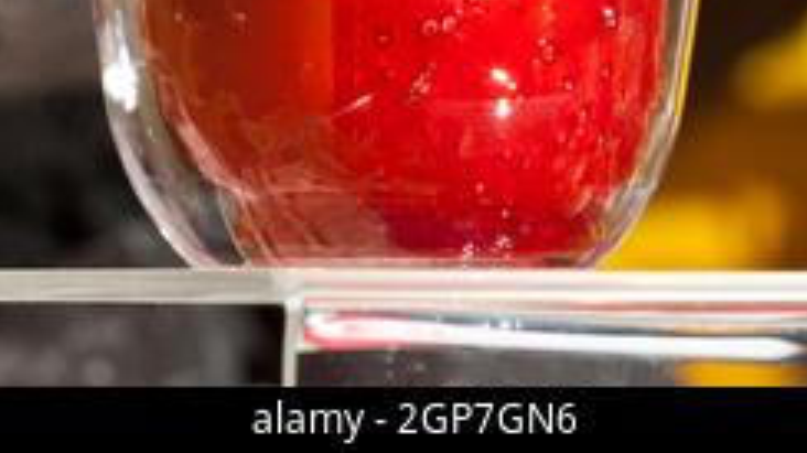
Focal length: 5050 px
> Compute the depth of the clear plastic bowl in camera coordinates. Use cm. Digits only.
74
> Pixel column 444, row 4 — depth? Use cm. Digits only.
74
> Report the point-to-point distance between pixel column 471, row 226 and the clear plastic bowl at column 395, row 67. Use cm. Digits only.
3
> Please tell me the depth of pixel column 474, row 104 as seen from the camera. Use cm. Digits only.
74
